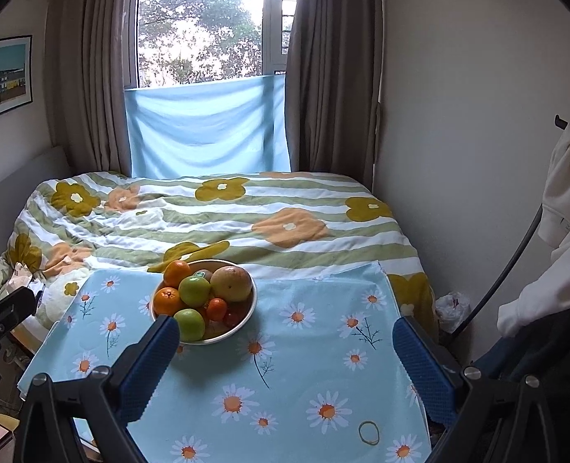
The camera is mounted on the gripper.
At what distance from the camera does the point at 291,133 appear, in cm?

Maybe 146.8 centimetres.

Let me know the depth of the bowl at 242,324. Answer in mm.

The bowl at 242,324 sits about 371 millimetres away.

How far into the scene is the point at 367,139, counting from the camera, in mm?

Depth: 1423 millimetres.

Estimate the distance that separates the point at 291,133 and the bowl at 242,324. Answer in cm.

Around 132.8 centimetres, point to point.

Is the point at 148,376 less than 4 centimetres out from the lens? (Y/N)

N

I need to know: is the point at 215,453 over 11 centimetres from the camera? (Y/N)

Y

